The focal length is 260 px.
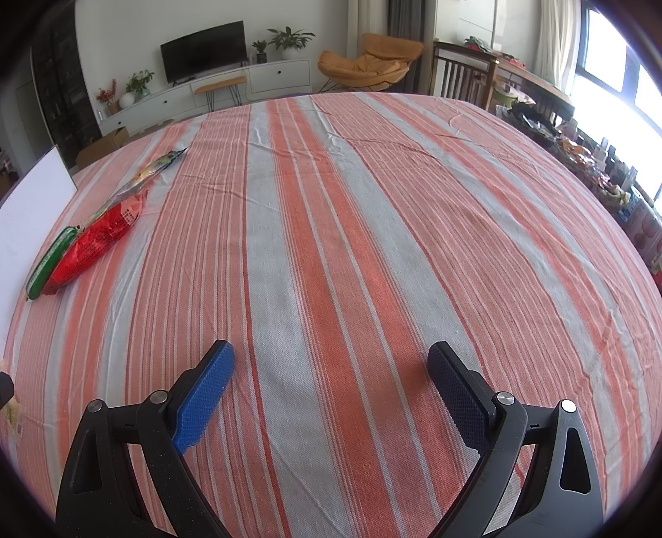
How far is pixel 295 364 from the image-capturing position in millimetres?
112

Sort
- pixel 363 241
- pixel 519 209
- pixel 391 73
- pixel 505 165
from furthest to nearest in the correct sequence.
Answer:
pixel 391 73, pixel 505 165, pixel 519 209, pixel 363 241

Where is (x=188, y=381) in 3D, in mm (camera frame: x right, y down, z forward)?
(-50, 39, 77)

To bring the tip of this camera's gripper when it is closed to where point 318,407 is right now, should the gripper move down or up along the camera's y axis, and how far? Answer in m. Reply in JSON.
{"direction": "down", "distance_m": 0.021}

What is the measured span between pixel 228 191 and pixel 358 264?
5.11 inches

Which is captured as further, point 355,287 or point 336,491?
point 355,287

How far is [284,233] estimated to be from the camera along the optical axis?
0.16 meters

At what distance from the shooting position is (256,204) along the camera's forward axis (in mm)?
184

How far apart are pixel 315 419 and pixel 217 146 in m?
0.30

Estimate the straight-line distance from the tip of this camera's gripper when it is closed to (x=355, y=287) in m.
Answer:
0.03

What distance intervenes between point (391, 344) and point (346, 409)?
3.8cm

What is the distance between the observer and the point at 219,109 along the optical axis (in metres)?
1.95

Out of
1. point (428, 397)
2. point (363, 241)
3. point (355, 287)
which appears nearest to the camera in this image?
point (428, 397)

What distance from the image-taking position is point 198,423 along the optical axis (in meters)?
0.07

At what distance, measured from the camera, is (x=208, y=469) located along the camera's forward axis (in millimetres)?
79

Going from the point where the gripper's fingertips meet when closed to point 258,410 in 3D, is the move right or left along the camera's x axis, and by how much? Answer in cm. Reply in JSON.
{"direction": "left", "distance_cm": 3.1}

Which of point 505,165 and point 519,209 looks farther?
point 505,165

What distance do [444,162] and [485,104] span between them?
1695 mm

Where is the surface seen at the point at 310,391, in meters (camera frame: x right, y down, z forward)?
(-0.008, 0.052, 0.104)

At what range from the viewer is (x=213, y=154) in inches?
9.69

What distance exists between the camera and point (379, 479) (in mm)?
79

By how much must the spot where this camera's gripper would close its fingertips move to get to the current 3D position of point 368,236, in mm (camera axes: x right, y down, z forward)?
(25, -60, 31)

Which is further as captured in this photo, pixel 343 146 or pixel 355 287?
pixel 343 146

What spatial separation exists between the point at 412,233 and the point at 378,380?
0.10 m

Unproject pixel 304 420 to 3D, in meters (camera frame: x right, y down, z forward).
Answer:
(-0.010, 0.063, 0.097)

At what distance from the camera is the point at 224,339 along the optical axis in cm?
11.9

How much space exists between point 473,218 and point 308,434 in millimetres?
183
